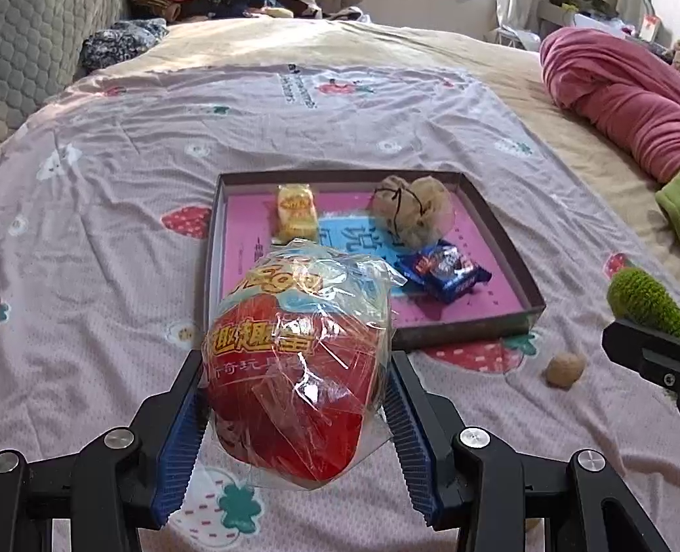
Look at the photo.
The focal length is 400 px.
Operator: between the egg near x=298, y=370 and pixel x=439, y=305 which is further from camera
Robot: pixel x=439, y=305
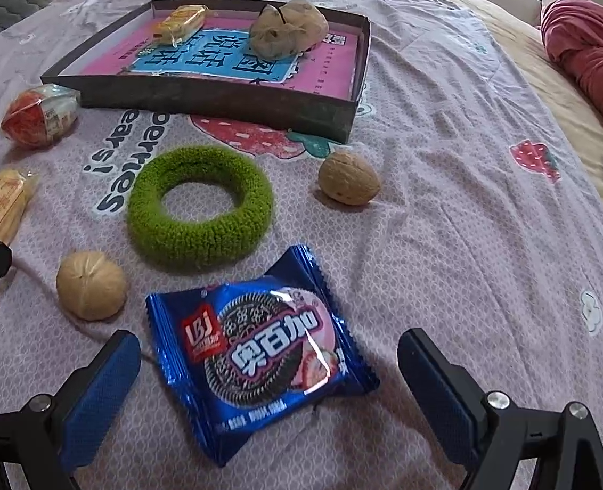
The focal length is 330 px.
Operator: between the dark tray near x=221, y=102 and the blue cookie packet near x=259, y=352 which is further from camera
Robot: dark tray
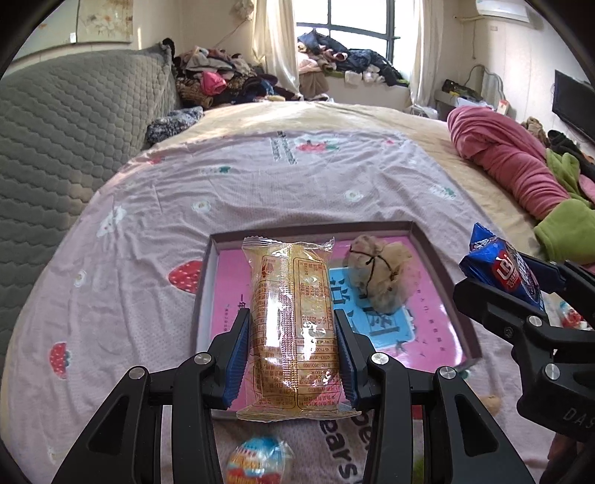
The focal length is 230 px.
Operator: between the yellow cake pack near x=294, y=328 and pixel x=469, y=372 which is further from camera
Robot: pixel x=469, y=372
